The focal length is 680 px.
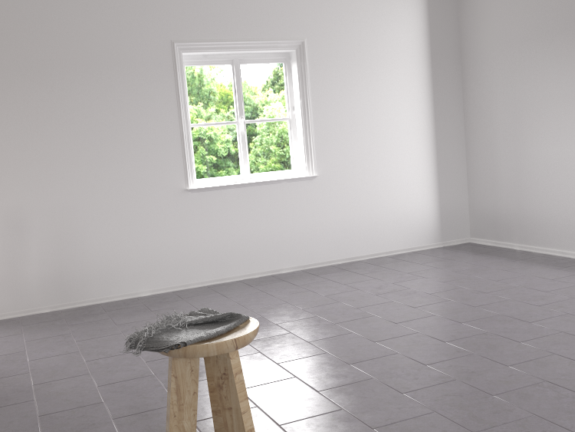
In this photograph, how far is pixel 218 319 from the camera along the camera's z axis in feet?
8.99

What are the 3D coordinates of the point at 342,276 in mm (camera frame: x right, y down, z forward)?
(471, 520, 5829)

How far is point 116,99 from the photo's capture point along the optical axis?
18.2 ft

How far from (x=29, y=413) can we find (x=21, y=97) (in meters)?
2.88

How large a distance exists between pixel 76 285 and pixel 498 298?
3273 mm

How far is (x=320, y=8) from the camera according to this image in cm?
620

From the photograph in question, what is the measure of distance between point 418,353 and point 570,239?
111 inches

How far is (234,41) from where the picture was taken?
5896 mm

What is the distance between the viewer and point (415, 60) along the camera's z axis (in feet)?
21.8

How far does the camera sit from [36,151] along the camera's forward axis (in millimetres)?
5327

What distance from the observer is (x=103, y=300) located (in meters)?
5.60

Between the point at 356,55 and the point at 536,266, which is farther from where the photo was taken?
the point at 356,55

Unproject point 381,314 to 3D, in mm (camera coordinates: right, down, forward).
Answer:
(621, 649, 4481)

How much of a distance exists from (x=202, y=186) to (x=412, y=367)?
3164mm

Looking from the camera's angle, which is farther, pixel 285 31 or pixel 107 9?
pixel 285 31

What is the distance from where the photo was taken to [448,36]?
6.78 meters

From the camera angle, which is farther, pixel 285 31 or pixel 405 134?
pixel 405 134

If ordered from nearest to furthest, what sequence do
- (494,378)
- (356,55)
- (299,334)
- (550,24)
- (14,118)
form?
(494,378) → (299,334) → (14,118) → (550,24) → (356,55)

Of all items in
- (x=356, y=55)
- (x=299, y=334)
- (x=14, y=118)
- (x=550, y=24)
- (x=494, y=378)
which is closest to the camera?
(x=494, y=378)

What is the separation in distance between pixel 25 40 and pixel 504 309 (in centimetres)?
402

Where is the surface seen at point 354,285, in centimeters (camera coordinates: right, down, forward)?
(54, 56, 542)

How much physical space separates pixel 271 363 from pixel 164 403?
0.68 m

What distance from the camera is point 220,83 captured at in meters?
6.10
